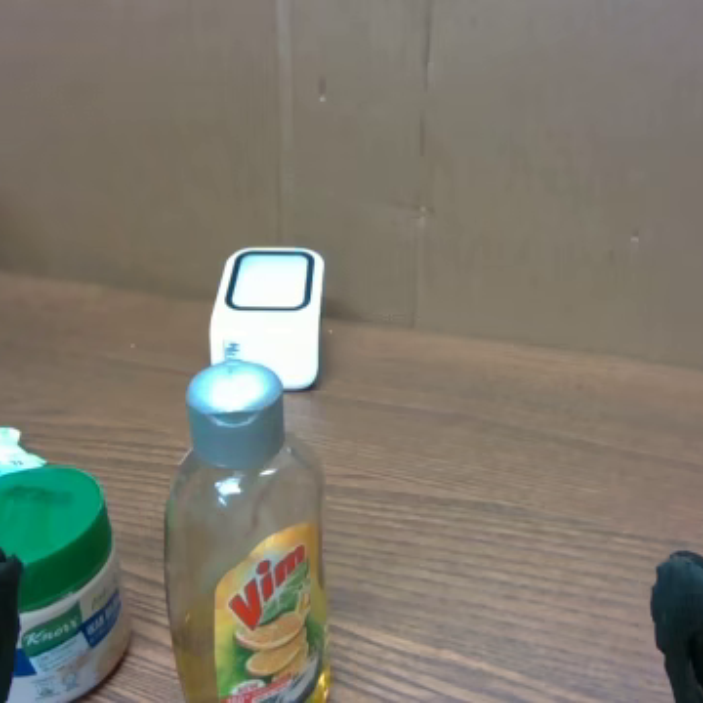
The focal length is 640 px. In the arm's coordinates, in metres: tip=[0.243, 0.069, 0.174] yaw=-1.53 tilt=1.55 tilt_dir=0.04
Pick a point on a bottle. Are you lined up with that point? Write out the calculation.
Bottle: at (247, 582)
Going straight down, the gripper lands: below the picture
Gap right in the picture ≈ -0.034 m
Gap up in the picture ≈ 0.085 m
Picture right, in the arm's axes = (cos(yaw), sin(yaw)) = (cos(-1.53), sin(-1.53)) = (0.041, -0.999)
Picture up, in the arm's axes = (-sin(yaw), cos(yaw)) = (0.999, 0.041)
Move = gap right * picture right + gap up * picture up = -0.034 * (0.041, -0.999) + 0.085 * (0.999, 0.041) = (0.084, 0.037) m
Target = tip + move = (0.243, 0.069) + (0.084, 0.037) = (0.327, 0.106) m
Distance to move = sqrt(0.084^2 + 0.037^2) = 0.092 m
Lined up (within 0.02 m)? 0.092 >= 0.02, so no
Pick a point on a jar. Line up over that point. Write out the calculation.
Jar: at (34, 514)
Going straight down, the gripper lands: below the picture
Gap right in the picture ≈ -0.132 m
Gap up in the picture ≈ 0.135 m
Picture right, in the arm's axes = (cos(yaw), sin(yaw)) = (cos(-1.53), sin(-1.53)) = (0.041, -0.999)
Picture up, in the arm's axes = (-sin(yaw), cos(yaw)) = (0.999, 0.041)
Move = gap right * picture right + gap up * picture up = -0.132 * (0.041, -0.999) + 0.135 * (0.999, 0.041) = (0.129, 0.137) m
Target = tip + move = (0.243, 0.069) + (0.129, 0.137) = (0.372, 0.206) m
Distance to move = sqrt(0.129^2 + 0.137^2) = 0.188 m
Lined up before moving (within 0.02 m)? 0.188 >= 0.02, so no
